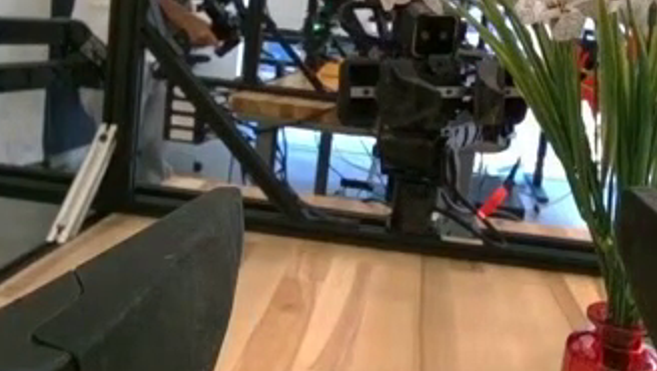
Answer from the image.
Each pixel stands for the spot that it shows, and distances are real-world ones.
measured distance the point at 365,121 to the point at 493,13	29.4 cm.
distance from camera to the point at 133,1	74.7 cm.
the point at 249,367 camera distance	51.2 cm.
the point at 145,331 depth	7.4 cm.
